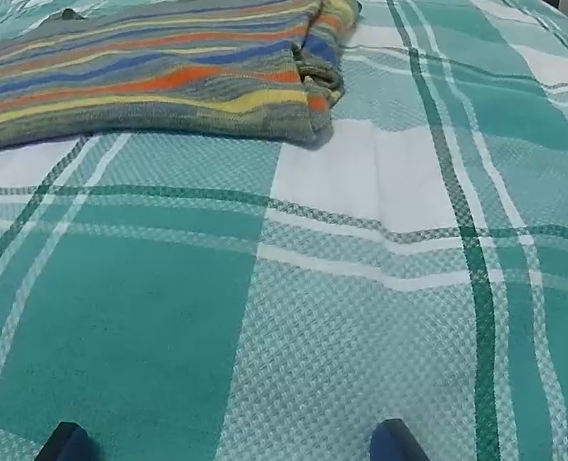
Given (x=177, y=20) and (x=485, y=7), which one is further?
(x=485, y=7)

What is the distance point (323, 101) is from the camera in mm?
206

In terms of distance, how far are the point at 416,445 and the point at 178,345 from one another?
2.68 inches

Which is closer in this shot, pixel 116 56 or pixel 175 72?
pixel 175 72

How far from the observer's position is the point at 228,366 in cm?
10.9

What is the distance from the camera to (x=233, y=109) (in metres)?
0.193

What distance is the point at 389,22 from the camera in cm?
33.6

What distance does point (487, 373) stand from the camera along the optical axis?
0.358ft

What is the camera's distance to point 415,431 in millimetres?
98

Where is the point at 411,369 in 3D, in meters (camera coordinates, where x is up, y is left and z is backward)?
(-0.037, -0.036, -0.111)

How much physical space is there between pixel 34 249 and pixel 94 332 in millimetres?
49

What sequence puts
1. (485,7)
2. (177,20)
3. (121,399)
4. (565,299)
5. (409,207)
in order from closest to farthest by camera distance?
(121,399)
(565,299)
(409,207)
(177,20)
(485,7)

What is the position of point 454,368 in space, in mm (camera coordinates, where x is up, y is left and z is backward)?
(-36, -49, -111)

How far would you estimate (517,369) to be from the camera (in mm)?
110

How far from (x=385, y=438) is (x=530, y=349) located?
59 millimetres

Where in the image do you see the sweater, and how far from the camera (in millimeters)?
(108, 89), 218 millimeters

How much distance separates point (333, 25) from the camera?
28.1 centimetres

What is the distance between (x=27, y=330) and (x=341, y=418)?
9.7 centimetres
